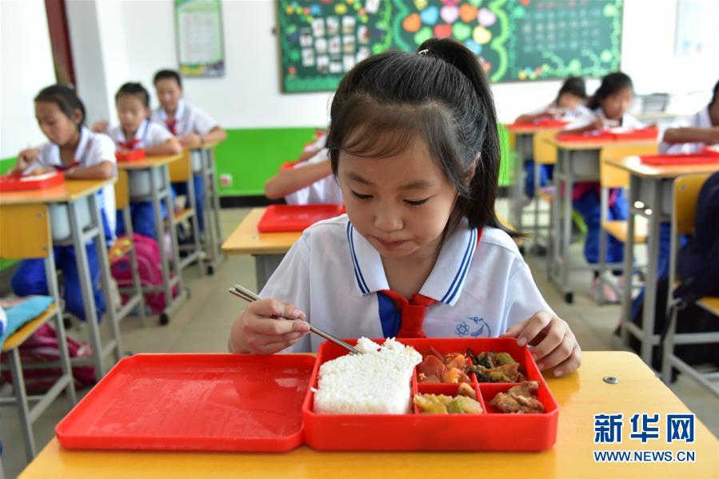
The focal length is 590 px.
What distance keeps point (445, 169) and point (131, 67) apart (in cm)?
585

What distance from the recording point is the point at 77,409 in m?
0.69

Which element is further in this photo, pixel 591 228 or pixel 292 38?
pixel 292 38

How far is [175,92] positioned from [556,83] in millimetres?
3613

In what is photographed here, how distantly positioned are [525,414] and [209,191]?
4228 mm

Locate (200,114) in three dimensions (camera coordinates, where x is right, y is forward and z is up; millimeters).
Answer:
(-1301, 4852, 1020)

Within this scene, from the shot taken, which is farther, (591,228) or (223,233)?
(223,233)

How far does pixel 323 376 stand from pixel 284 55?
5.57m

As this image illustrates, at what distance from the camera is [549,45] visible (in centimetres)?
575

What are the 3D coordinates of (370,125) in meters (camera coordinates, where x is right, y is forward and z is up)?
(0.02, 0.81, 0.15)

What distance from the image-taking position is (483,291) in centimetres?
104

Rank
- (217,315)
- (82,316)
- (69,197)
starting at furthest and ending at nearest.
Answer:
(217,315) → (82,316) → (69,197)

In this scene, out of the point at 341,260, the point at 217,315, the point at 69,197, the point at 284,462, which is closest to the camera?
the point at 284,462

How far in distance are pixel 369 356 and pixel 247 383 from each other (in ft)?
0.53

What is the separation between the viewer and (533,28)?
224 inches

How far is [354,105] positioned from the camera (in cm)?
84

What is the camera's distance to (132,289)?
3.23 meters

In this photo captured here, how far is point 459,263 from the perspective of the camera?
39.5 inches

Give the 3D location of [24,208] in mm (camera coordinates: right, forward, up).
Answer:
(-1140, 2018, 106)

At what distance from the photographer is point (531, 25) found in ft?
18.7

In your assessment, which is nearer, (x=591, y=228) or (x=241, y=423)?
(x=241, y=423)

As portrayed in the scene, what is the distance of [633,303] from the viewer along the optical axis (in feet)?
9.04

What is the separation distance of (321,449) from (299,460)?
1.1 inches
